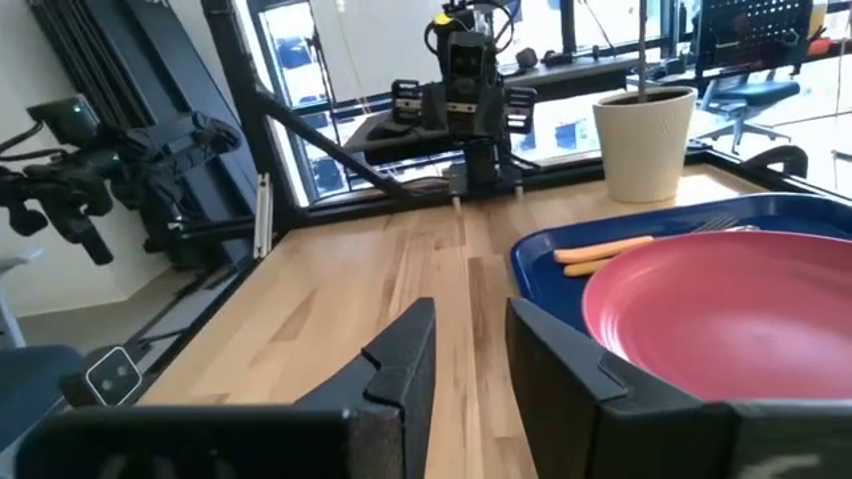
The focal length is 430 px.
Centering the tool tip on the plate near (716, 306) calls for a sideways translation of 223 millimeters right.
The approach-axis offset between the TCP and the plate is 217 millimeters.
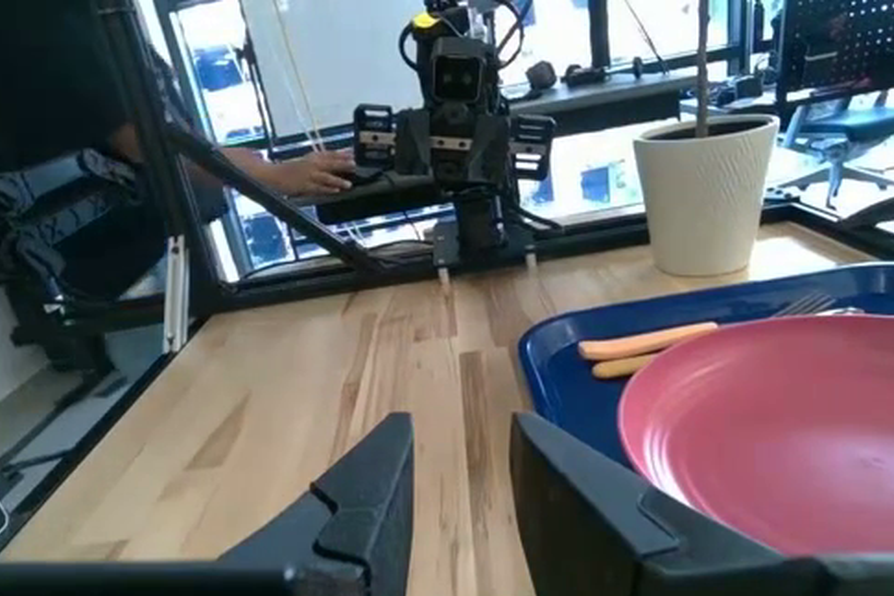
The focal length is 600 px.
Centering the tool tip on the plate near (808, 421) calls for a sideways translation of 225 millimeters right.
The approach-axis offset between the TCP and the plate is 216 millimeters.
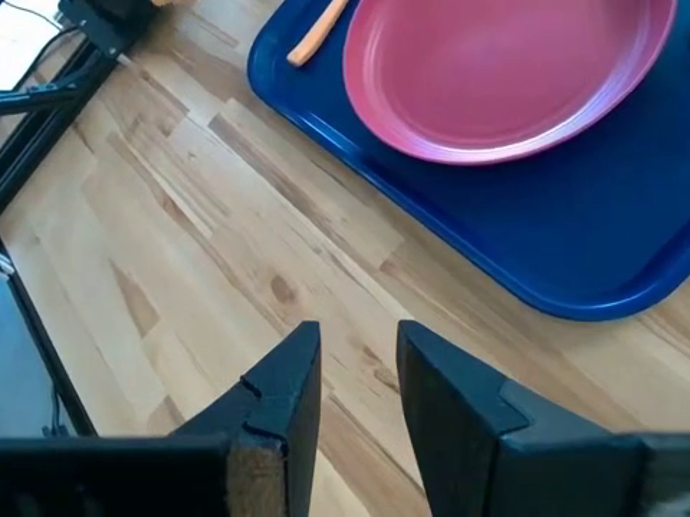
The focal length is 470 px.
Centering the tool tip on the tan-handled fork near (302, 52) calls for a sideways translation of 30 millimeters left.
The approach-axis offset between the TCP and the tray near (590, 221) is 232 millimeters.
